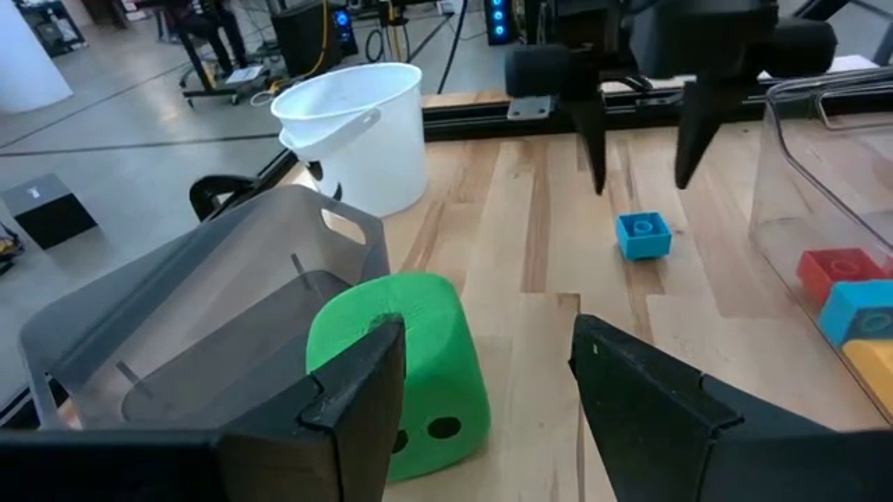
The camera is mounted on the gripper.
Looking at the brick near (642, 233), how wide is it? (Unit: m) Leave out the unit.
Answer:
0.037
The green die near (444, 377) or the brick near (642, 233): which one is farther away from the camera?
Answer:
brick
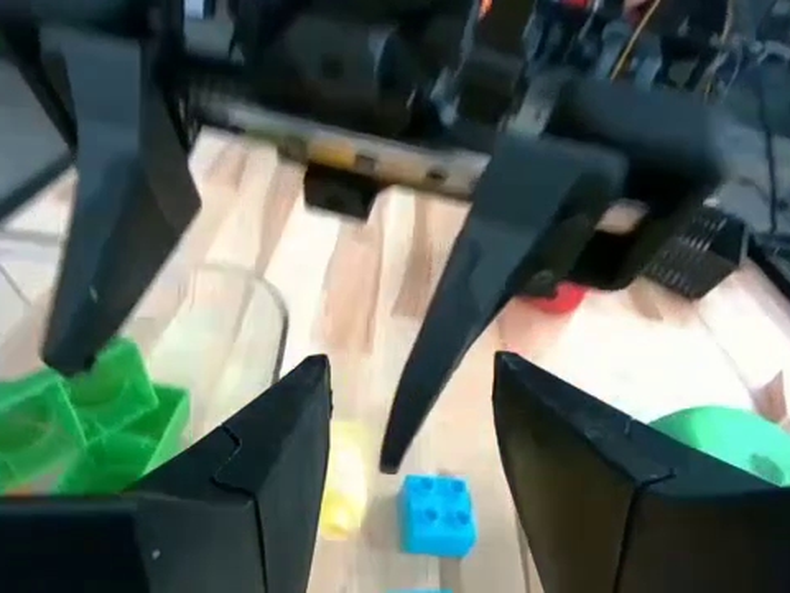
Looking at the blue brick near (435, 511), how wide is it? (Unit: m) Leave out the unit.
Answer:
0.037
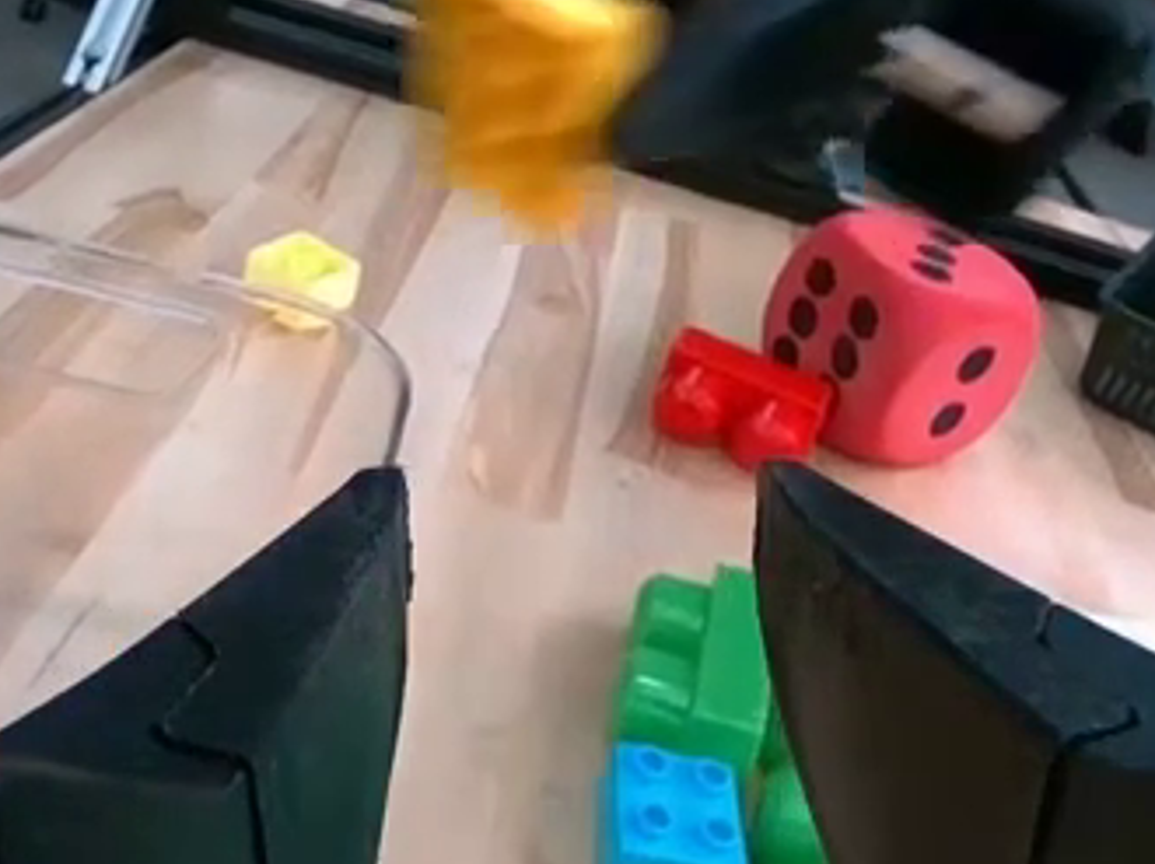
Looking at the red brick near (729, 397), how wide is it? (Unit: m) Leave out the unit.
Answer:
0.041
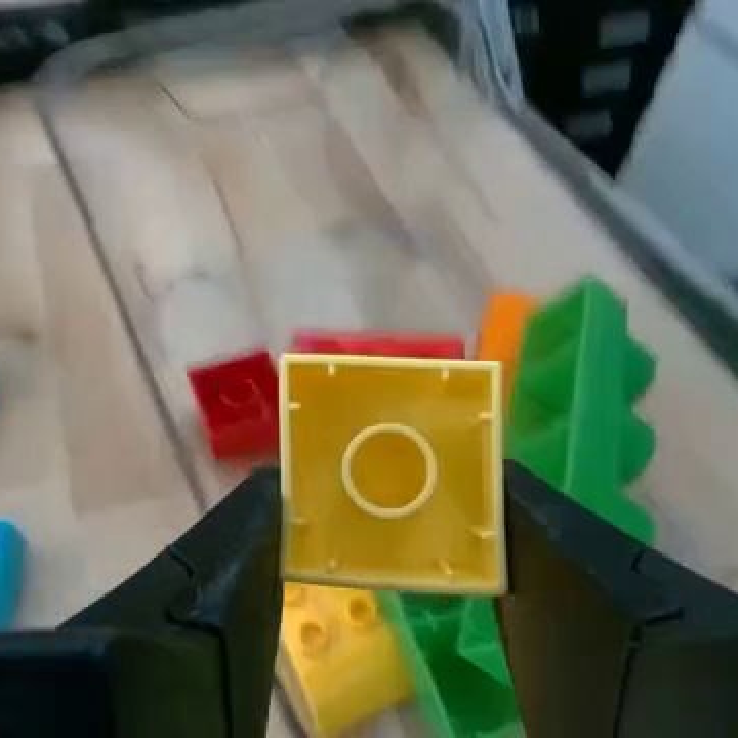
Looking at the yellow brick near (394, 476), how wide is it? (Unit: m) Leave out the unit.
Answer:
0.031
